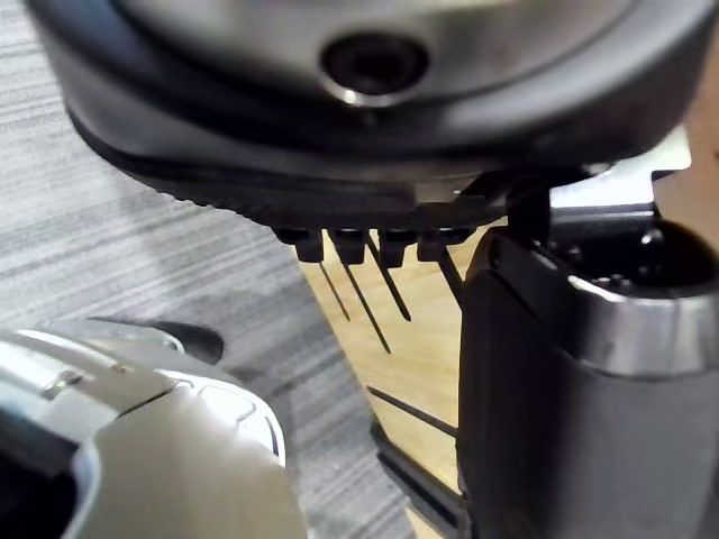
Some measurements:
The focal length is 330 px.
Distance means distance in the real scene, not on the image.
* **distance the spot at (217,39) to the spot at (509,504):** 8.6 cm
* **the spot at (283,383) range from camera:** 60.7 cm
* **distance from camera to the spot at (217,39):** 3.7 cm
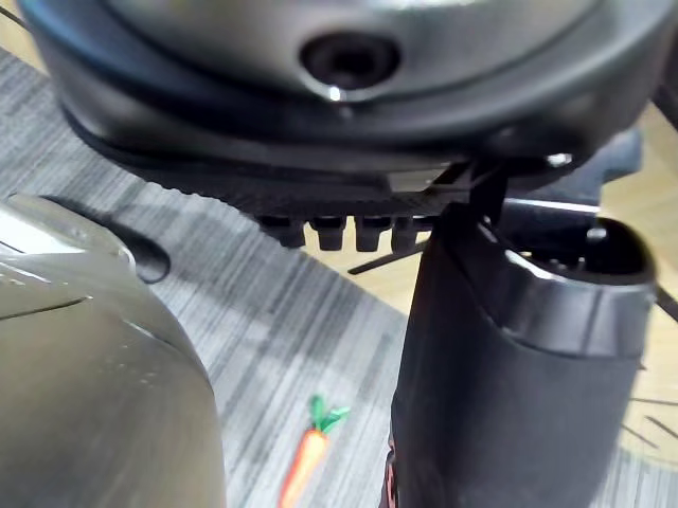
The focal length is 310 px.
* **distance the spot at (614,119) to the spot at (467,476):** 6.7 cm
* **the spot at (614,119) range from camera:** 4.9 cm
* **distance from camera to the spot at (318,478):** 61.8 cm
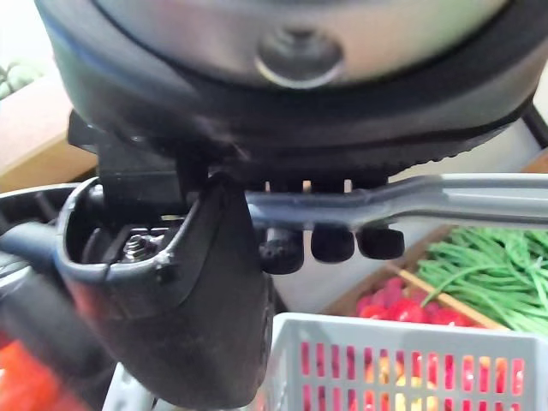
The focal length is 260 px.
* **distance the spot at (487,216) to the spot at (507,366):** 23.9 cm
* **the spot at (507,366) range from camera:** 22.4 cm
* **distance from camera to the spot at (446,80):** 4.9 cm
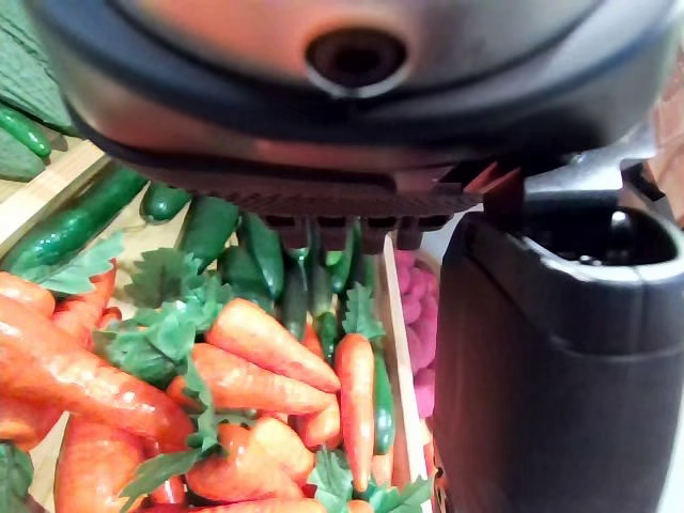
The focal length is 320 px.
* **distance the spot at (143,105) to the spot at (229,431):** 22.5 cm
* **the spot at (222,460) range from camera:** 20.2 cm
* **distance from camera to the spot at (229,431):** 21.8 cm
